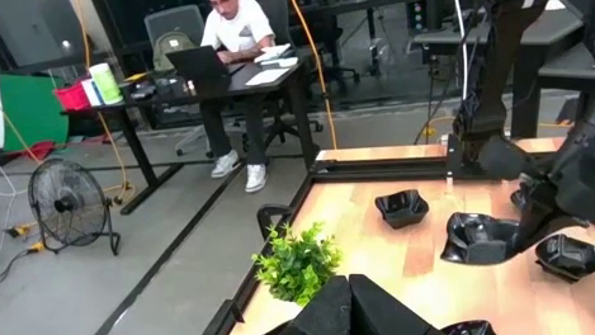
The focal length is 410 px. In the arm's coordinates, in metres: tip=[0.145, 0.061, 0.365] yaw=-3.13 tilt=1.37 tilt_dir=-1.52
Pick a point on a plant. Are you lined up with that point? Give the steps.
Plant: at (301, 263)
Spot straight below the gripper: below the image
Offset right in the image ~ -0.071 m
Offset up in the image ~ 0.355 m
Image right, in the arm's axes = (cos(yaw), sin(yaw)) = (cos(-3.13), sin(-3.13)) = (-1.000, -0.012)
Image up, in the arm's axes = (-sin(yaw), cos(yaw)) = (0.012, -1.000)
Move = offset right * image right + offset up * image up = -0.071 * (-1.000, -0.012) + 0.355 * (0.012, -1.000) = (0.075, -0.354) m
Goal = tip + move = (0.145, 0.061) + (0.075, -0.354) = (0.220, -0.293) m
Distance to move = sqrt(0.075**2 + (-0.354)**2) = 0.362 m
Lined up (within 0.02 m)? 0.362 >= 0.02, so no
